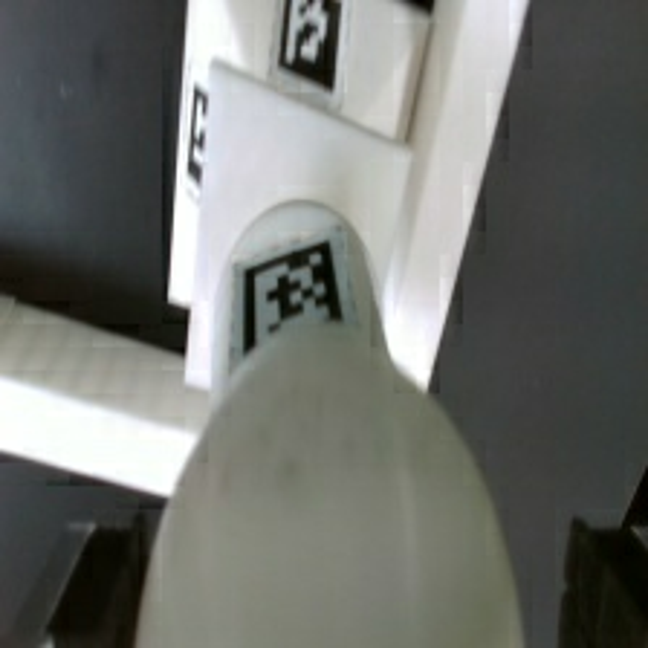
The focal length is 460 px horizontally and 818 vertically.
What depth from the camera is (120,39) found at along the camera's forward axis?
16.7 cm

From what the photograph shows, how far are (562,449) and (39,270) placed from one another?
260 mm

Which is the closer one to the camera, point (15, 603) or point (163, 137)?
point (163, 137)

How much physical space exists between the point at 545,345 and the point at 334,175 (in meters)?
0.148

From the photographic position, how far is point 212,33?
0.157m

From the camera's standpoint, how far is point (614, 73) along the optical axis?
0.187 m

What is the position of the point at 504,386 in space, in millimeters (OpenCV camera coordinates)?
(89, 19, 232)

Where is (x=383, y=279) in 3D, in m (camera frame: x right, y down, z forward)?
(0.016, -0.007, 0.138)

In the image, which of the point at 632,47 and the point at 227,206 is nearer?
the point at 227,206

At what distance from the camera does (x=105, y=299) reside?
198 millimetres

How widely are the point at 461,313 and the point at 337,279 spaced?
0.398 feet

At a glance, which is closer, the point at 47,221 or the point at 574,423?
the point at 47,221

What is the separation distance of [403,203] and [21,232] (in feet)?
0.507

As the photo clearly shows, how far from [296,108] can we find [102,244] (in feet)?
0.363

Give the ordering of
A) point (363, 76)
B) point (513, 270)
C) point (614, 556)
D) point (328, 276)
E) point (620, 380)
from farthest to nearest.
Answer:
point (620, 380) > point (513, 270) > point (363, 76) > point (328, 276) > point (614, 556)

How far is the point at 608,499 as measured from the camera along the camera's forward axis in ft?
0.867

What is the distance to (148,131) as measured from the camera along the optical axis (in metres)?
0.178

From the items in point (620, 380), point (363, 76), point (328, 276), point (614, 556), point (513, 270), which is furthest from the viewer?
point (620, 380)

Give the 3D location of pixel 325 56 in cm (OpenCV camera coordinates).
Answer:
(-0.1, -5.2, 16.2)

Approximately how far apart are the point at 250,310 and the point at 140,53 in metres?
0.094

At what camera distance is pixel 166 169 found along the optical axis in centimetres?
18.4

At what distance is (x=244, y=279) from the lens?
11.8 cm

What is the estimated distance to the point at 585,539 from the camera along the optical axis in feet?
0.258
